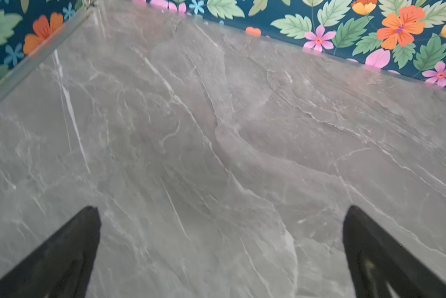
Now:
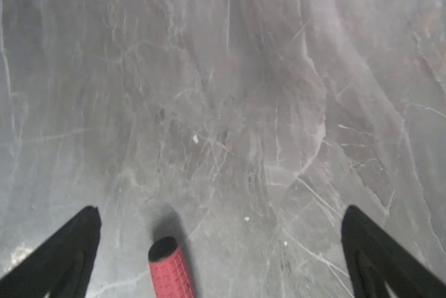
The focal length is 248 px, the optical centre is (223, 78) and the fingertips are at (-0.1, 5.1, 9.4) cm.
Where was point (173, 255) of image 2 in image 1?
out of view
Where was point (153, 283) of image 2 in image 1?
out of view
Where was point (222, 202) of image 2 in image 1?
out of view
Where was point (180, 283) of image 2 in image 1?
out of view
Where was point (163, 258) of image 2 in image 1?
out of view
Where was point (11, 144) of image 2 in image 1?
out of view
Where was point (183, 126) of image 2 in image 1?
out of view
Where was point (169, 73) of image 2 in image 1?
[150, 292]
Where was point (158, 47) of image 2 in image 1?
[133, 278]
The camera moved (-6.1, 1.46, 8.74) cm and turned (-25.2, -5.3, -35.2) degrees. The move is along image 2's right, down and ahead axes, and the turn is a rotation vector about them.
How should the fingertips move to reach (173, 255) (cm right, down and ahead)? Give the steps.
Same point in image 1: out of view, so can't triangulate
Depth by eye ≈ 15.1 cm
Right of the camera ≈ -3.0 cm
Down from the camera ≈ 10.1 cm
Offset = (right, down, depth) − fingertips = (-3.0, 10.1, 15.1) − (-0.1, 5.1, 9.4) = (-2.9, 5.0, 5.7) cm
Between the fingers? no
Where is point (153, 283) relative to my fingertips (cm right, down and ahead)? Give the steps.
Same point in image 1: out of view, so can't triangulate
Depth by eye ≈ 15.0 cm
Right of the camera ≈ -4.2 cm
Down from the camera ≈ 11.6 cm
Offset = (right, down, depth) − fingertips = (-4.2, 11.6, 15.0) − (-0.1, 5.1, 9.4) = (-4.1, 6.5, 5.6) cm
Between the fingers? no
